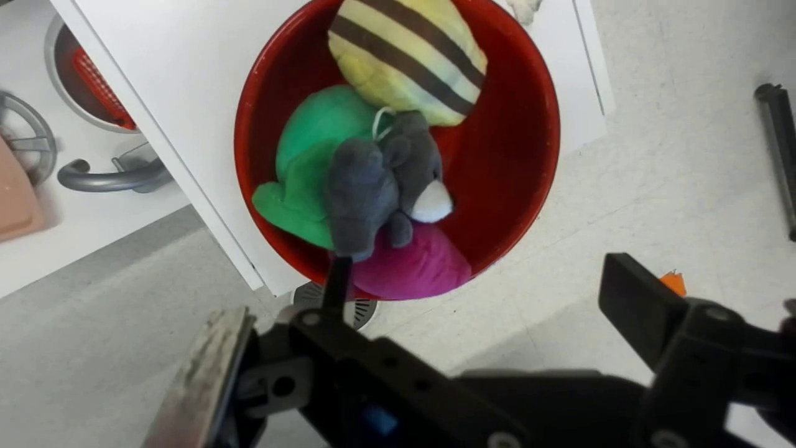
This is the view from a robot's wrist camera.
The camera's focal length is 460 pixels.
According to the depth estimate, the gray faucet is 470 mm from the camera.
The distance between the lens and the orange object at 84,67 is 606 mm.
